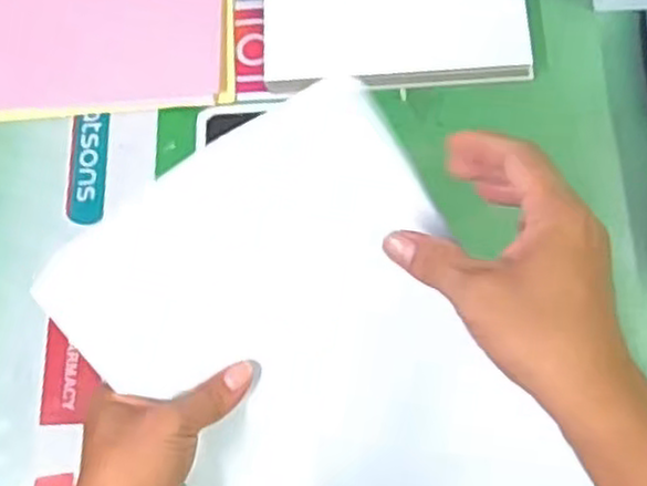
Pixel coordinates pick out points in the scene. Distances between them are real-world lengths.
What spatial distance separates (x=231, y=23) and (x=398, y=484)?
16.07 inches

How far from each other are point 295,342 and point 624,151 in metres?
0.322

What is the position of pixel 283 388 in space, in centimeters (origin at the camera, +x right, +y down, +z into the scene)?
(-2.4, 9.0, 50.4)

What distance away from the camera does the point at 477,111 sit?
2.176 feet

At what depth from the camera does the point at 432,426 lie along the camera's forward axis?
0.516m

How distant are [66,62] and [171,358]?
0.374 metres

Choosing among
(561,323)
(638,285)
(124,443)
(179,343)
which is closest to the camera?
(561,323)

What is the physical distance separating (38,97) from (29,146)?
0.255 ft

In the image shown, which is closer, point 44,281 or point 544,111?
point 44,281

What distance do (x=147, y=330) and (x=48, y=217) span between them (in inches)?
8.58

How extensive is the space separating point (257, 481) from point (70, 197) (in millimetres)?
292

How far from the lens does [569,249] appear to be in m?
0.345

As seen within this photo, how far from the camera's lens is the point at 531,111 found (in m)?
0.657

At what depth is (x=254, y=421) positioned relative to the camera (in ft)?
1.627

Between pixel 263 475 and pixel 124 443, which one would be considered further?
pixel 263 475

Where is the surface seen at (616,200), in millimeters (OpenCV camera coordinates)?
(233, -34, 633)

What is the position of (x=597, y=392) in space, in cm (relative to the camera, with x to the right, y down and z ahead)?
(11.2, 6.1, 32.6)

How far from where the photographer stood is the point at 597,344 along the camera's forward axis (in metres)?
0.330

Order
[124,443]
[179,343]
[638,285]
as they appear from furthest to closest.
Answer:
[638,285]
[179,343]
[124,443]

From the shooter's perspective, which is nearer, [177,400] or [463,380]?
[177,400]

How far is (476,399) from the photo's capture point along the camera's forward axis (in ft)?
1.690

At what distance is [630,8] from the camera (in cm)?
66.7

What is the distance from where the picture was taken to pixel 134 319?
0.473 meters
